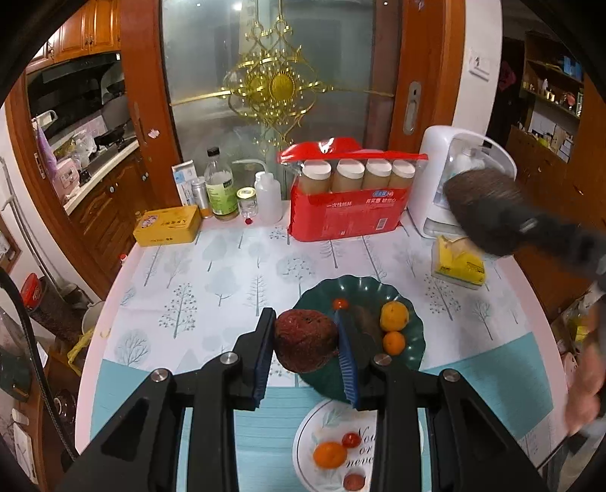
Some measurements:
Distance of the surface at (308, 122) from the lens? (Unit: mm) 536 millimeters.
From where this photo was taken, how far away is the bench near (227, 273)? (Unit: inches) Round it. 19 inches.
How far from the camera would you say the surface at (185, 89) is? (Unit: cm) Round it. 42 centimeters.
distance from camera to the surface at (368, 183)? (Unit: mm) 445 millimeters.
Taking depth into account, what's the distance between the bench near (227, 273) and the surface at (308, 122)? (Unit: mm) 425 millimeters.
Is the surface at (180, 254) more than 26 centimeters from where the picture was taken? Yep.
